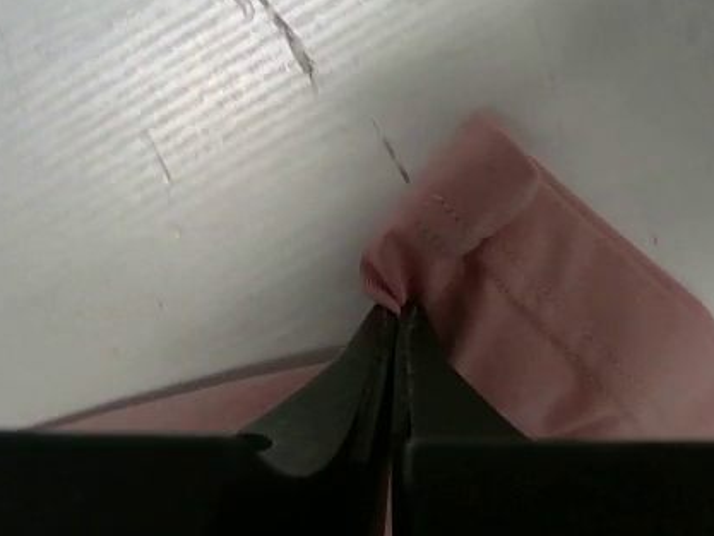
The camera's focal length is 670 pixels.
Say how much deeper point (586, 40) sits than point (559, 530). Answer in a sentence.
The additional distance from the camera to point (586, 40), beyond point (559, 530), is 0.110 m.
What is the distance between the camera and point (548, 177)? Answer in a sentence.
Point (548, 177) is at a depth of 0.148 m.
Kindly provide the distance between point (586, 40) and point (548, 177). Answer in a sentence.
Between point (586, 40) and point (548, 177), the distance is 0.031 m.
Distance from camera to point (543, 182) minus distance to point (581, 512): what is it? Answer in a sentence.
With point (581, 512) set to zero depth, point (543, 182) sits at 0.116 m.
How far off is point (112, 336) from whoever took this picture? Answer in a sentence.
The picture puts point (112, 336) at a depth of 0.161 m.
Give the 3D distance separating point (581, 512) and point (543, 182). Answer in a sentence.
Between point (581, 512) and point (543, 182), the distance is 0.124 m.
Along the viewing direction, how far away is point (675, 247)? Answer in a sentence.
The distance between the lens and point (675, 247) is 0.152 m.
